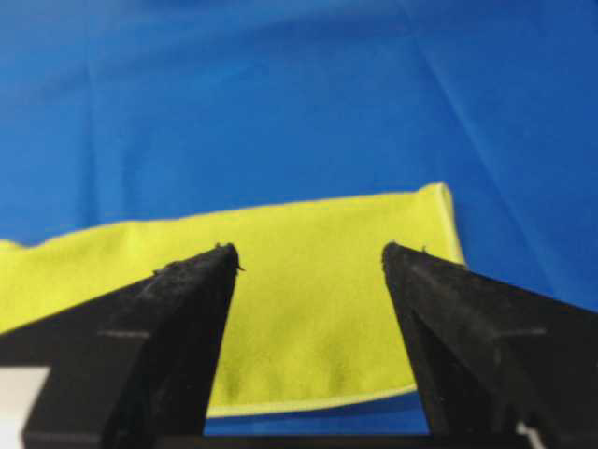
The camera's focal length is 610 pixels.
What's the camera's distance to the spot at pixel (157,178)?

roughly 0.436 m

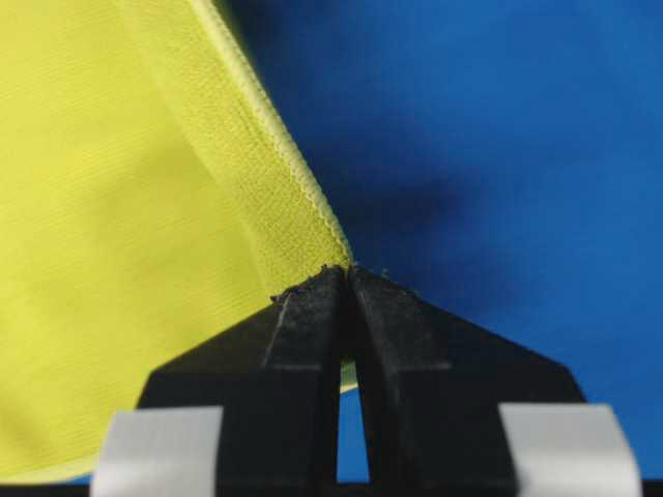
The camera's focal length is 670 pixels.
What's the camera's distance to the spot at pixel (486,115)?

roughly 0.250 m

